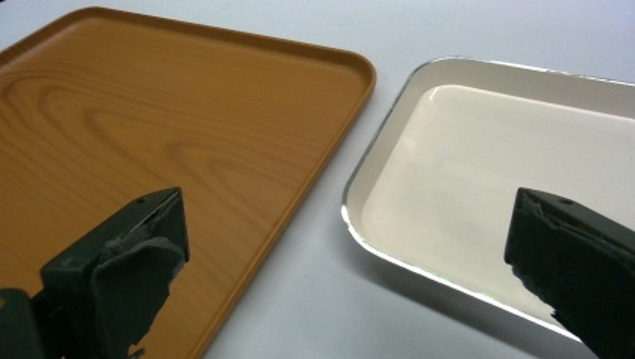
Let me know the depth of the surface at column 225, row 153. The camera is separated from the surface at column 225, row 153 by 21.3 cm.
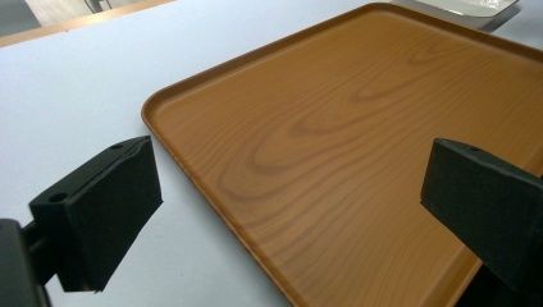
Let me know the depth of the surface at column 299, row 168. The camera is separated from the surface at column 299, row 168 by 21.0 cm.
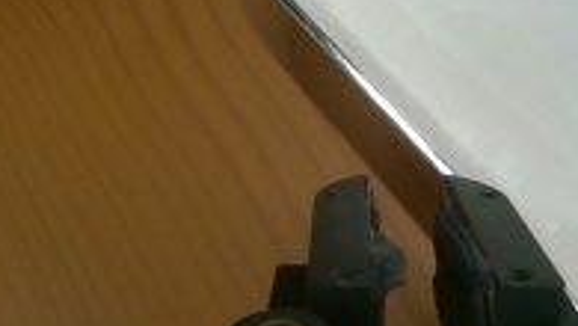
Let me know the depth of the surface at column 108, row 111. The camera is separated from the surface at column 108, row 111 by 17.2 cm.
